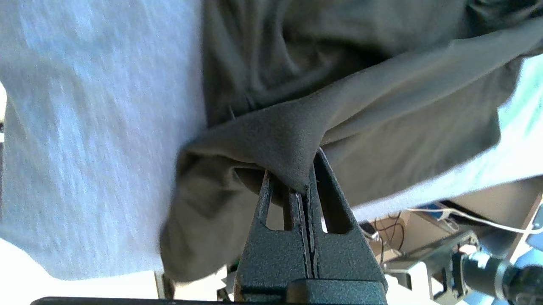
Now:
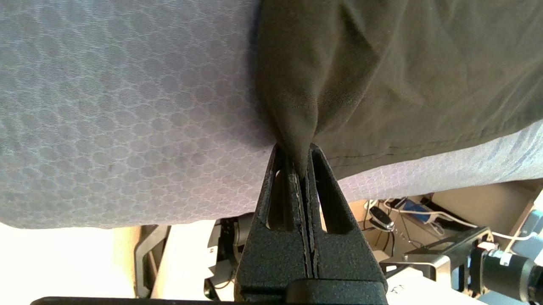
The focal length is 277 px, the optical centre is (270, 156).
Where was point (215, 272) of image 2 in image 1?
[227, 282]
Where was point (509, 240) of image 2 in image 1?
[521, 234]
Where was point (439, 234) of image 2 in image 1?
[453, 230]
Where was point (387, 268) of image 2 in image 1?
hidden
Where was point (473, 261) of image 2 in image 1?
[454, 264]
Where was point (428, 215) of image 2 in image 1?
[441, 212]
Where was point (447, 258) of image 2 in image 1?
[423, 264]
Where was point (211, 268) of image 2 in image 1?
[223, 280]
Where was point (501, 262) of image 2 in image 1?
[479, 265]
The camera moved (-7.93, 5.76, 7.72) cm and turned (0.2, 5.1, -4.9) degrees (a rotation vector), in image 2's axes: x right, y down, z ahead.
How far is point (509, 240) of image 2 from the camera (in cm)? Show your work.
Match in image 1: (521, 234)
Lens distortion: small
With the camera's turn undone = (521, 234) rotated by (-0.2, -5.1, 4.9) degrees = (473, 248)
Disparity in x = 473 - 509 = -36 px
Pixels from centre = 473 - 270 = 203 px
Depth = (focal length * move right - pixels from centre * move ahead) / disparity = (277 * (-7.93) - 203 * 7.72) / (-36) = (-2196.61 - 1567.16) / (-36) = -3763.77 / (-36) = 104.5 cm
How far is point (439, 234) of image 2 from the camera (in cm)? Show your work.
Match in image 1: (453, 230)
Lens distortion: small
With the camera's turn undone = (453, 230) rotated by (-0.2, -5.1, 4.9) degrees = (413, 241)
Disparity in x = 413 - 439 = -26 px
Pixels from centre = 413 - 270 = 143 px
Depth = (focal length * move right - pixels from centre * move ahead) / disparity = (277 * (-7.93) - 143 * 7.72) / (-26) = (-2196.61 - 1103.96) / (-26) = -3300.57 / (-26) = 126.9 cm
